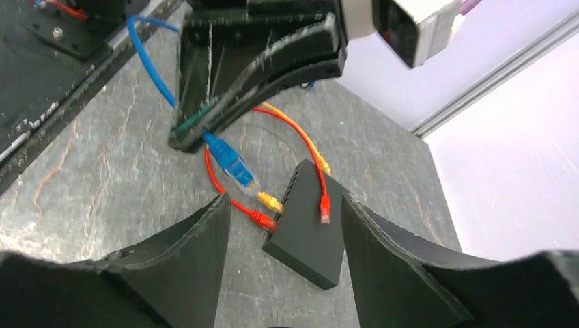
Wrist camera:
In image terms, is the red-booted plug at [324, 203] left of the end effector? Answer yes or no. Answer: no
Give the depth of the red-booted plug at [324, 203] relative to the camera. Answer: around 40.2 cm
